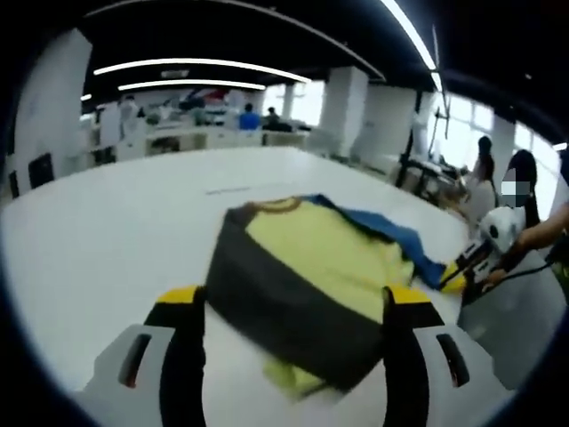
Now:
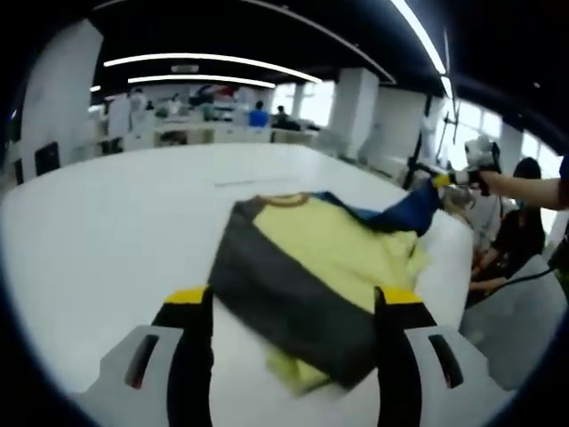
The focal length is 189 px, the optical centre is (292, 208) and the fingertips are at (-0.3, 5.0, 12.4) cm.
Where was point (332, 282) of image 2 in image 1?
[326, 287]
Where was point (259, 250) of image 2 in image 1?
[252, 258]
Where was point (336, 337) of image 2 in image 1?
[331, 342]
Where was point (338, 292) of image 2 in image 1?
[332, 297]
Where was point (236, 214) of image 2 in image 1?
[228, 222]
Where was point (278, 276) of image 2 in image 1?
[272, 284]
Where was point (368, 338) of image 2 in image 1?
[365, 342]
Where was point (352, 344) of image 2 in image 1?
[348, 348]
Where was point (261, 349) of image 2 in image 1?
[257, 356]
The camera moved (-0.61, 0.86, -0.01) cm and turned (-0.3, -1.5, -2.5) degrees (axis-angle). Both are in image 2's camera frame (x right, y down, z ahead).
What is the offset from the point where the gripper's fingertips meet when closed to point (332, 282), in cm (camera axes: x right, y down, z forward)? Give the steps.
In image 1: (326, 287)
Lens distortion: small
With the camera's turn undone = (326, 287) rotated by (0.3, 1.5, 2.5) degrees = (328, 288)
Disparity in y = 288 − 282 = 6 px, too small to triangulate
Depth by eye ≈ 23.0 cm
Right of the camera ≈ 5.2 cm
Down from the camera ≈ 9.6 cm
Offset = (right, down, depth) − fingertips = (5.2, 9.6, 23.0) − (-0.3, 5.0, 12.4) = (5.5, 4.6, 10.6) cm
Is that point where the fingertips would close? no
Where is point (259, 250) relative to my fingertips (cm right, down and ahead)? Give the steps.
In image 1: (252, 258)
Lens distortion: small
With the camera's turn undone = (252, 258) rotated by (0.3, 1.5, 2.5) degrees = (255, 255)
Disparity in y = 255 − 250 = 5 px, too small to triangulate
Depth by eye ≈ 26.4 cm
Right of the camera ≈ -4.7 cm
Down from the camera ≈ 6.0 cm
Offset = (right, down, depth) − fingertips = (-4.7, 6.0, 26.4) − (-0.3, 5.0, 12.4) = (-4.4, 1.0, 14.0) cm
Is that point where the fingertips would close? no
